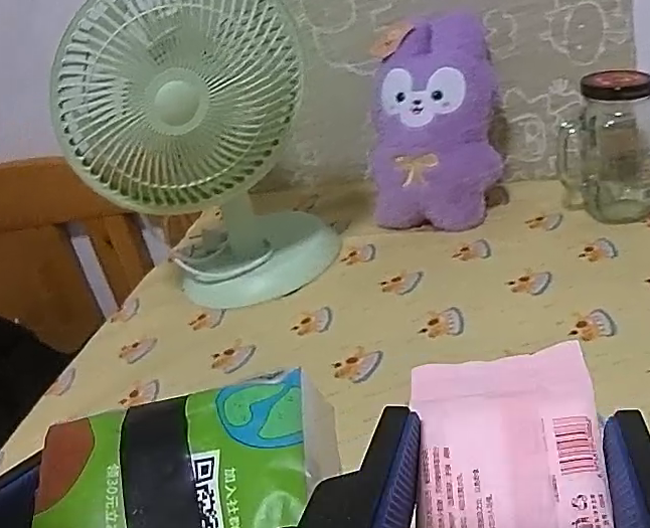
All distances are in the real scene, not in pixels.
dist the spot at pixel (249, 462) to the spot at pixel (550, 519)? Tell me briefly.
About 6 cm, straight-line.

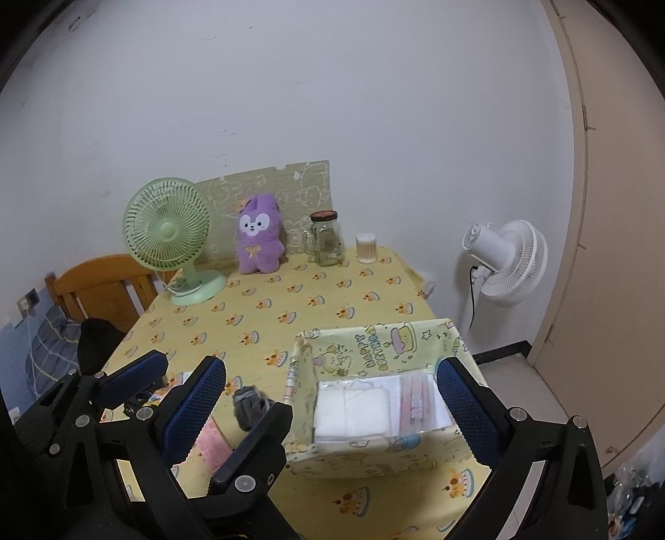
dist the spot at pixel (227, 209) to the spot at pixel (283, 112)? Tell me briefly.
About 34 cm, straight-line.

